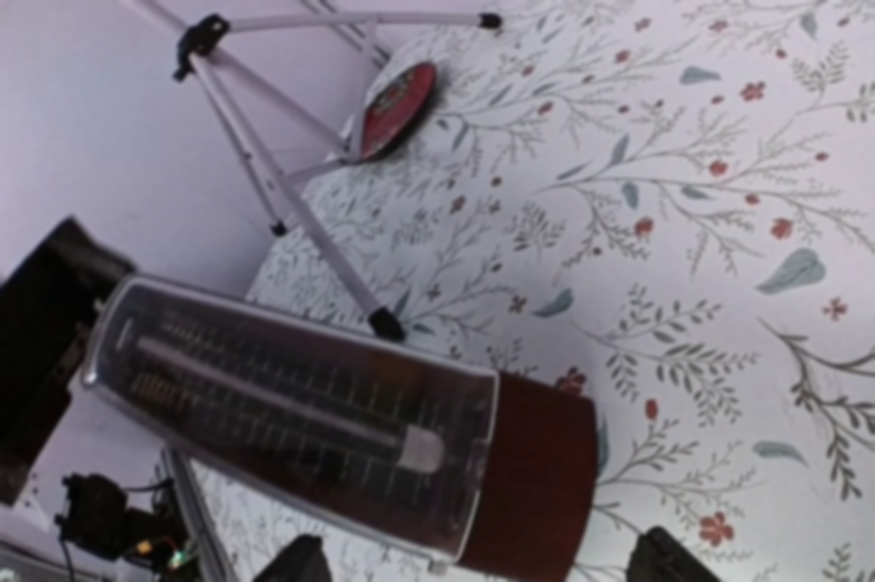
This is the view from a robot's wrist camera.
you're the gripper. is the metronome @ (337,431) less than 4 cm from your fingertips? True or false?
false

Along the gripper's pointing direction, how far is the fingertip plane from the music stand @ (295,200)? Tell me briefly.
Looks like 29.1 cm.

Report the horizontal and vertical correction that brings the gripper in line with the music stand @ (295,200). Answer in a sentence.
Shift 13.3 cm to the left and 0.6 cm up.

